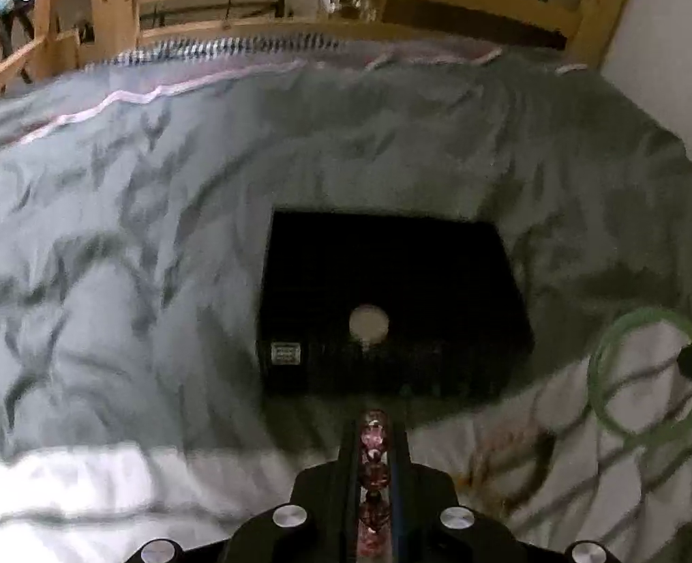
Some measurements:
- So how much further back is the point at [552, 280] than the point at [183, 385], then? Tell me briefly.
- It's 10.0 centimeters deeper.
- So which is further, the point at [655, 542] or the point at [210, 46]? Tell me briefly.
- The point at [210, 46].
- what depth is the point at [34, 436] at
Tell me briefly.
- Maybe 21.2 centimeters.
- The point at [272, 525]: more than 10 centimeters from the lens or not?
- No.
